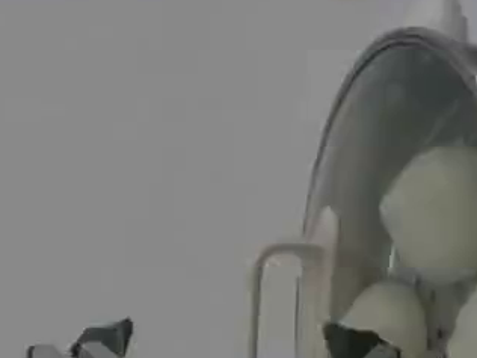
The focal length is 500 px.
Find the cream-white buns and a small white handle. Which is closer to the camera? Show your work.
Cream-white buns: pixel (444, 213), depth ≈ 26.8 cm
Small white handle: pixel (283, 307), depth ≈ 58.9 cm
Comparison: 26.8 < 58.9
Closer: cream-white buns
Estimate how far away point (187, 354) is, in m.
0.586
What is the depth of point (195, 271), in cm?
58.7
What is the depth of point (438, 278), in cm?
29.5
